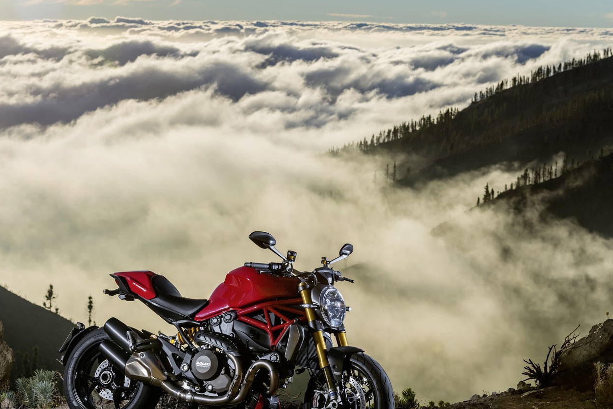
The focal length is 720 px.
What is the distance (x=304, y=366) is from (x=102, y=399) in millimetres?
2909

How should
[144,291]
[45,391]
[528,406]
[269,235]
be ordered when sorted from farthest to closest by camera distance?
[528,406] > [45,391] > [144,291] > [269,235]

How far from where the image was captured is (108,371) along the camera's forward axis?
301 inches

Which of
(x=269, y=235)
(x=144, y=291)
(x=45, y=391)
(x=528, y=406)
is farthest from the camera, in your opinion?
(x=528, y=406)

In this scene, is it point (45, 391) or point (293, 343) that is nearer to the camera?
point (293, 343)

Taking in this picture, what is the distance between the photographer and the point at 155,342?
7.19m

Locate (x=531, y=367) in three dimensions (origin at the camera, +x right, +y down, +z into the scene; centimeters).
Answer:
(379, 276, 1230)

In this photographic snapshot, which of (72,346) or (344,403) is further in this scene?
(72,346)

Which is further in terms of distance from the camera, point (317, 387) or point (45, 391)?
point (45, 391)

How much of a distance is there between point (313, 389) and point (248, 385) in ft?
1.98

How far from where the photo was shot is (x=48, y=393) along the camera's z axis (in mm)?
8783

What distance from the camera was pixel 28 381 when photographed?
9.15 meters

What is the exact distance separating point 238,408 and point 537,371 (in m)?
6.93

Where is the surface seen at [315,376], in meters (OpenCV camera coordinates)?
(0.08, 1.54, 6.47)

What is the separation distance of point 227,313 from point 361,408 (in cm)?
152

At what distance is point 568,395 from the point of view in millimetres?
11539

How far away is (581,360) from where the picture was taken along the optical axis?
39.6ft

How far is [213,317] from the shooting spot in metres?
6.85

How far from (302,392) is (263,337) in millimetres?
2803

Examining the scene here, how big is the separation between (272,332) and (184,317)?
1.02 m

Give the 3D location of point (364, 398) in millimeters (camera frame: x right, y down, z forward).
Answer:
(497, 1662, 6199)

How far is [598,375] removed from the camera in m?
11.2

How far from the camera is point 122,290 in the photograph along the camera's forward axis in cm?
764
